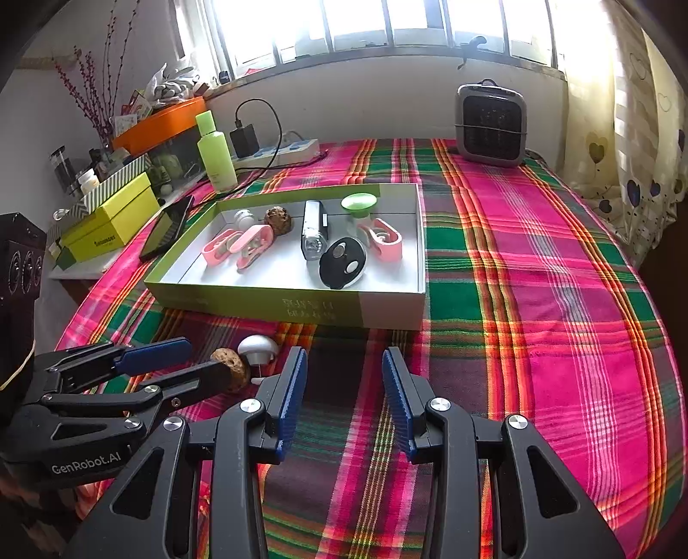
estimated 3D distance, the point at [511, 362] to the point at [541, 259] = 11.6 cm
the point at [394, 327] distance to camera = 16.6 cm
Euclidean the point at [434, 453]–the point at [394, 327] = 10.4 cm
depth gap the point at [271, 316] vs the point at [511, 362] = 5.1 cm
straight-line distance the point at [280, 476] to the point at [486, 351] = 14.2 cm
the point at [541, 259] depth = 18.8 cm
